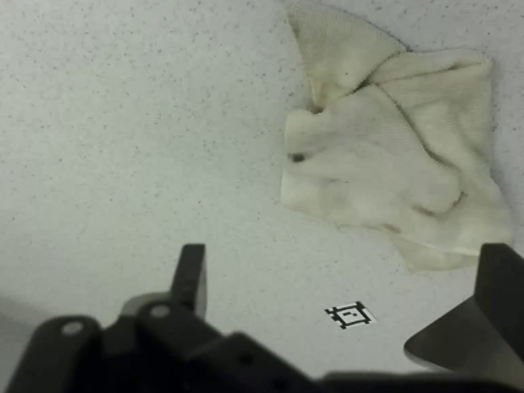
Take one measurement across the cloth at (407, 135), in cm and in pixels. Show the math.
Actual span ≈ 14.7 cm
Opposite edges: (283, 133), (493, 137)
Apparent span = √((493 − 283)² + (137 − 133)²) = 210 px
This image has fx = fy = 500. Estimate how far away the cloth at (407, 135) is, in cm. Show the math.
Distance from the camera = focal length × actual span ÷ apparent span = 500 × 14.7 ÷ 210 = 35.0 cm
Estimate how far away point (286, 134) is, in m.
0.373
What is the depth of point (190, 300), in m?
0.126
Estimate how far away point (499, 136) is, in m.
0.353
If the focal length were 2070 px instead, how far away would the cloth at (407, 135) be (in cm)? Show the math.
Distance from the camera = focal length × actual span ÷ apparent span = 2070 × 14.7 ÷ 210 = 144.9 cm
